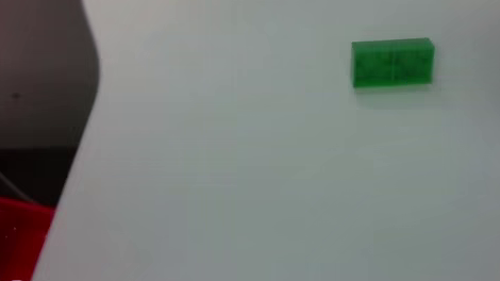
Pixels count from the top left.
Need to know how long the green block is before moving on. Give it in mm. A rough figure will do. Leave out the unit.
32
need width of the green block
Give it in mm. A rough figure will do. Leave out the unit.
17
